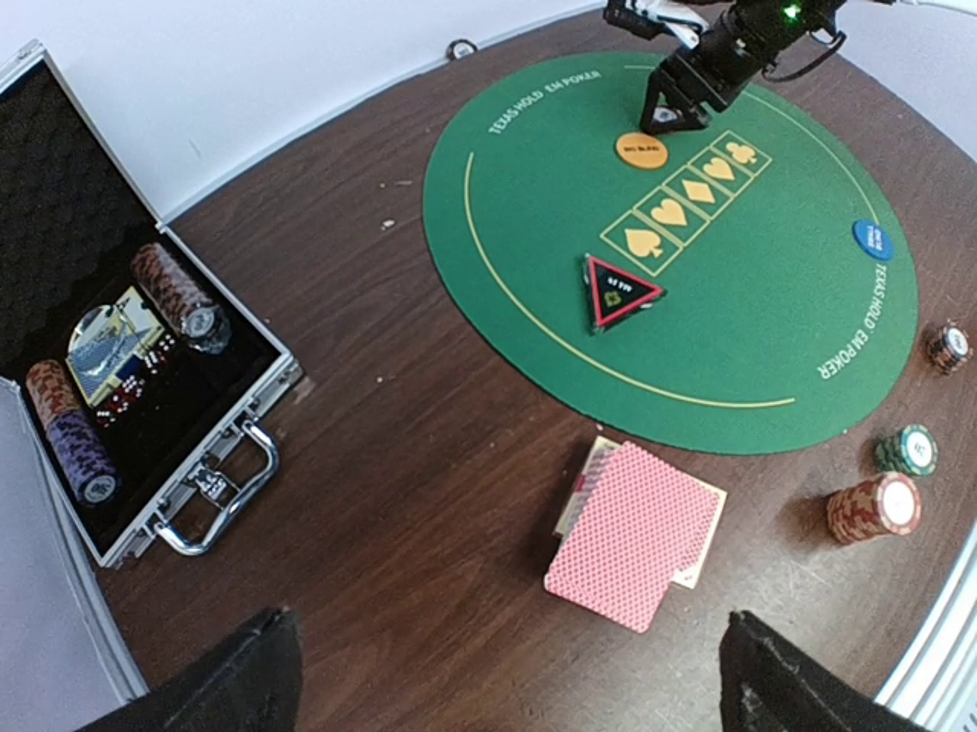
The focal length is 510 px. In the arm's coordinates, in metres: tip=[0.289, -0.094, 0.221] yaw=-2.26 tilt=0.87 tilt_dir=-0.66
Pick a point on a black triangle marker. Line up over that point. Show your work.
Black triangle marker: at (619, 293)
Going straight down, the gripper lands at: (515, 622)
Gap right in the picture ≈ 0.074 m
Gap up in the picture ≈ 0.222 m
Picture right, in the arm's axes = (cos(yaw), sin(yaw)) = (cos(-2.26), sin(-2.26)) = (-0.636, -0.772)
Picture up, in the arm's axes = (-sin(yaw), cos(yaw)) = (0.772, -0.636)
Move = gap right * picture right + gap up * picture up = 0.074 * (-0.636, -0.772) + 0.222 * (0.772, -0.636) = (0.124, -0.198) m
Target = tip + move = (0.289, -0.094) + (0.124, -0.198) = (0.413, -0.292) m
Length of the move = sqrt(0.124^2 + (-0.198)^2) = 0.234 m
Lined up before moving (within 0.02 m)? 0.234 >= 0.02, so no
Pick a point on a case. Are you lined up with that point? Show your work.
Case: at (77, 221)
Going straight down, the gripper lands at: (515, 622)
Gap right in the picture ≈ -0.343 m
Gap up in the picture ≈ 0.245 m
Picture right, in the arm's axes = (cos(yaw), sin(yaw)) = (cos(-2.26), sin(-2.26)) = (-0.636, -0.772)
Picture up, in the arm's axes = (-sin(yaw), cos(yaw)) = (0.772, -0.636)
Move = gap right * picture right + gap up * picture up = -0.343 * (-0.636, -0.772) + 0.245 * (0.772, -0.636) = (0.407, 0.109) m
Target = tip + move = (0.289, -0.094) + (0.407, 0.109) = (0.696, 0.015) m
Length of the move = sqrt(0.407^2 + 0.109^2) = 0.421 m
Lined up (within 0.02 m)? 0.421 >= 0.02, so no
